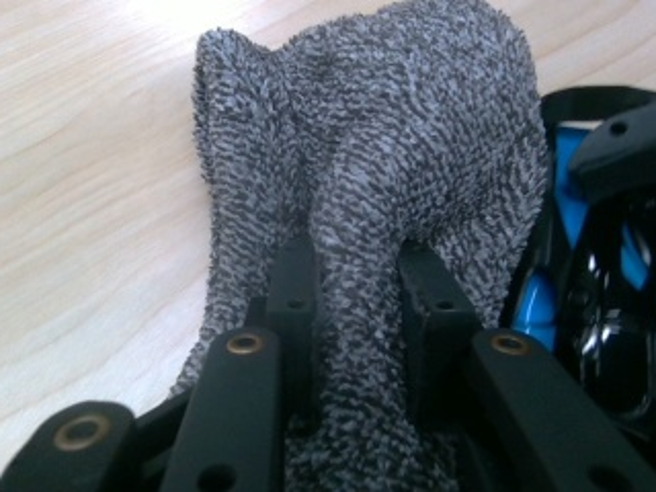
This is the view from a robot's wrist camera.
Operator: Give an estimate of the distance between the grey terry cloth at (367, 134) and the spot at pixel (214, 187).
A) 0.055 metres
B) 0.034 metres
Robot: B
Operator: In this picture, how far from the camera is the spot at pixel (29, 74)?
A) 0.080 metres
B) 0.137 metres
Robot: B
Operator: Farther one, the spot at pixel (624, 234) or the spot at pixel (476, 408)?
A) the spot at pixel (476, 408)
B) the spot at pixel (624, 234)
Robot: B
